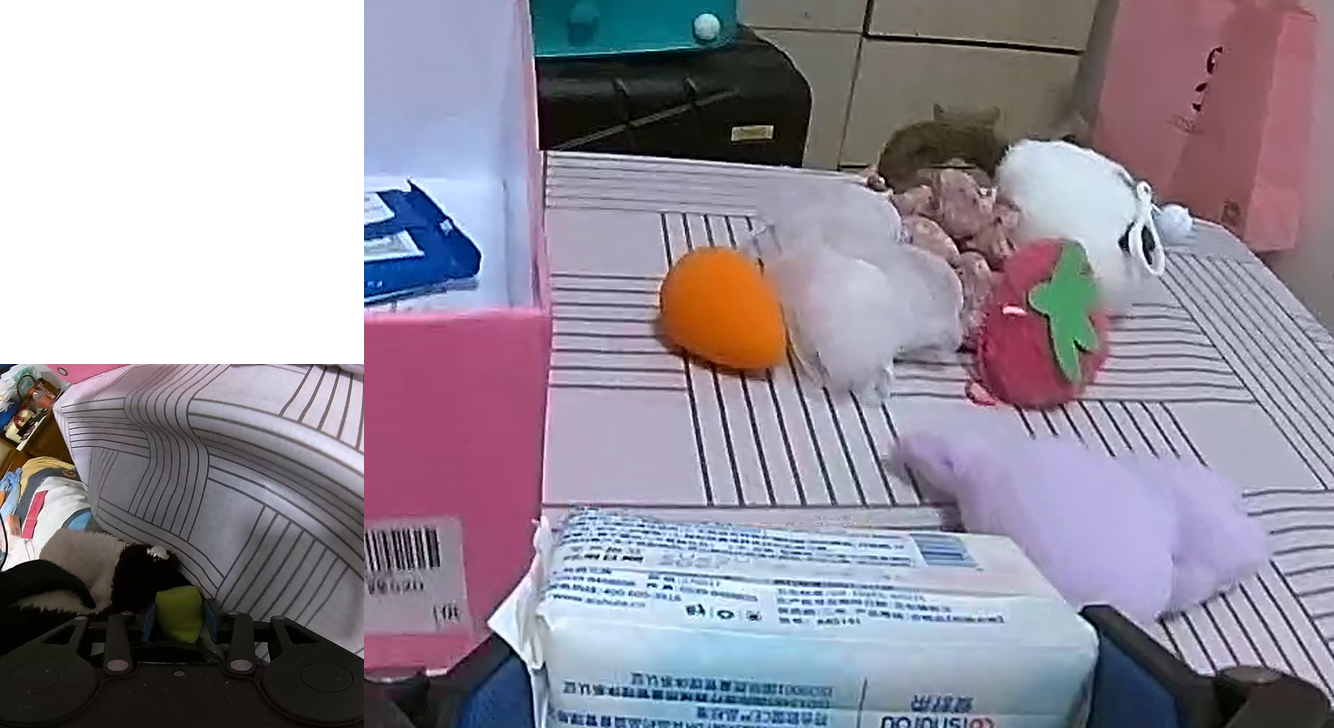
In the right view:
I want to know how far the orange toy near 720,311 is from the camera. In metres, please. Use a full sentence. Along the camera's viewing axis, the orange toy near 720,311 is 0.37 m out.
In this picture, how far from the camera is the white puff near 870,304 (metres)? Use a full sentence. From where the picture was taken, the white puff near 870,304 is about 0.37 m away.
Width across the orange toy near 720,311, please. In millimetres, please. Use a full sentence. The real-world width of the orange toy near 720,311 is close to 47 mm.
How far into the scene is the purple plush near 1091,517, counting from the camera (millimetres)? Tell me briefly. The purple plush near 1091,517 sits 275 mm from the camera.
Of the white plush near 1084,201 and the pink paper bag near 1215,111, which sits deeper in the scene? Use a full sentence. Of the pair the white plush near 1084,201 and the pink paper bag near 1215,111, the one farther out is the pink paper bag.
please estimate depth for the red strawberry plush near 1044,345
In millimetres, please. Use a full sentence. From the lens, the red strawberry plush near 1044,345 is about 380 mm away.
